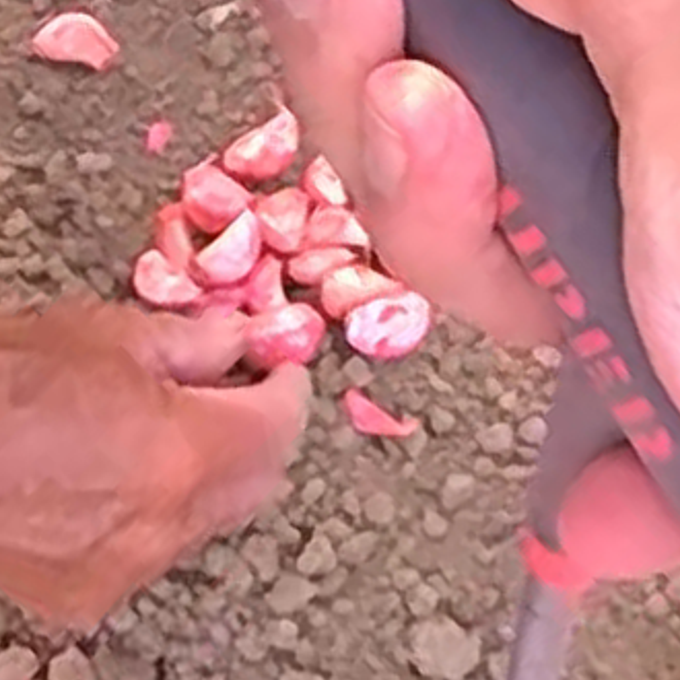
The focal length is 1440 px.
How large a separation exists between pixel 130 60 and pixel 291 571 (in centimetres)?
19.8

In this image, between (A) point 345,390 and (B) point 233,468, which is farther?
(A) point 345,390

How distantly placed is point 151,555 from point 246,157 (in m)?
0.16

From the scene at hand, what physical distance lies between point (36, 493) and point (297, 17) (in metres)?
0.23

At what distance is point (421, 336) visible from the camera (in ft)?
1.63

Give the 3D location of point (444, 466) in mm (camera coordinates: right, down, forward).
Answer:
(35, 42, 494)

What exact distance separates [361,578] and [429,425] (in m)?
0.06

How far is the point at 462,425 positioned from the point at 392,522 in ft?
0.14

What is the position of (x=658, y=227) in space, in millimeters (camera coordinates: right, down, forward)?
(36, -13, 165)

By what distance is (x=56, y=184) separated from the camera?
0.52m

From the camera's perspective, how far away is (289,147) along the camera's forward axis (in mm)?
511

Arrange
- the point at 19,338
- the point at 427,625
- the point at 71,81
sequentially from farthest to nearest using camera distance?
1. the point at 71,81
2. the point at 427,625
3. the point at 19,338

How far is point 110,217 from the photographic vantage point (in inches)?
20.30

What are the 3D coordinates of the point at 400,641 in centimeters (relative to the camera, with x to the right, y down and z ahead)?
(1.9, 9.5, 47.5)

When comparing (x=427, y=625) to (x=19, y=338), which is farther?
(x=427, y=625)

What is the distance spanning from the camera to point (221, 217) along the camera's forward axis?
501 mm

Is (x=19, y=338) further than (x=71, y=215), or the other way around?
(x=71, y=215)

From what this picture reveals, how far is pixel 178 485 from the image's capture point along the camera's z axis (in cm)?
39.1

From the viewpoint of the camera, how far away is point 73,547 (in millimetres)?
399

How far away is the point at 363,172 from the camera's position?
19.0 centimetres

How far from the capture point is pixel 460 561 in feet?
1.59

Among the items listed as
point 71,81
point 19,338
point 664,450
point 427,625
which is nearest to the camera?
point 664,450
